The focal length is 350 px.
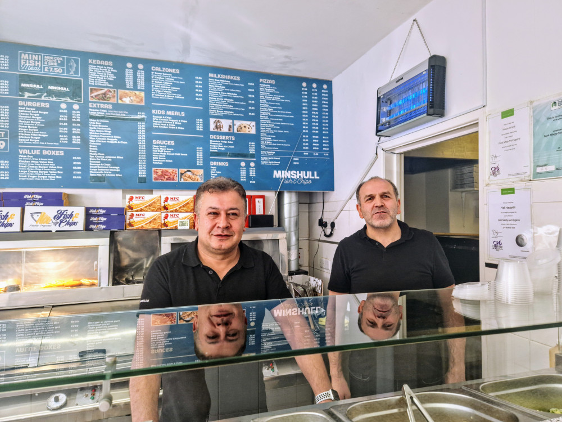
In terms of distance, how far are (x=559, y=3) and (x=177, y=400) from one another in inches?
80.2

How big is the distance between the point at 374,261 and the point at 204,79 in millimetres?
2248

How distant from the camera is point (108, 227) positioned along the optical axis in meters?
2.71

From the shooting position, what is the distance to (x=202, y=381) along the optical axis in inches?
34.3

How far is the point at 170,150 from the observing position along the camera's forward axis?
10.1 ft

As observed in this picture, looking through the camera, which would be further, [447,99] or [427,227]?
[427,227]

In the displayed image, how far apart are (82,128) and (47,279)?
1201 mm

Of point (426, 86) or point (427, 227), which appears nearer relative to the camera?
point (426, 86)

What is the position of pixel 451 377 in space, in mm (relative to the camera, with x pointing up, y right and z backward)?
(-469, 480, -1001)

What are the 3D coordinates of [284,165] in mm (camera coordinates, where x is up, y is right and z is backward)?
(431, 29, -3377)

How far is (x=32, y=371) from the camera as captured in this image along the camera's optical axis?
2.05ft

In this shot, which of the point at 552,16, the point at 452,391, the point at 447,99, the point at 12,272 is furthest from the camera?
the point at 12,272

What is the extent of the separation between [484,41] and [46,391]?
2279mm

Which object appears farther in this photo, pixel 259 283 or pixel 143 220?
pixel 143 220

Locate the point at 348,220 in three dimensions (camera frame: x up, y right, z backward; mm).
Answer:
(-88, 600, -3166)

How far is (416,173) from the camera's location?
274cm

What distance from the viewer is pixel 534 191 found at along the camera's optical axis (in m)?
1.60

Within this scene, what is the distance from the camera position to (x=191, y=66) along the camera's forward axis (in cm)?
312

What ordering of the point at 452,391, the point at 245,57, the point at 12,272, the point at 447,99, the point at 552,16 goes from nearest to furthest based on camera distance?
the point at 452,391 < the point at 552,16 < the point at 447,99 < the point at 12,272 < the point at 245,57

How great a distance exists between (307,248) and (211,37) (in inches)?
87.6

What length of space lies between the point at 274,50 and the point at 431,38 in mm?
1234

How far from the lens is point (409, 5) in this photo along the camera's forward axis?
2271mm

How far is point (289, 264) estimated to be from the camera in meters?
3.44
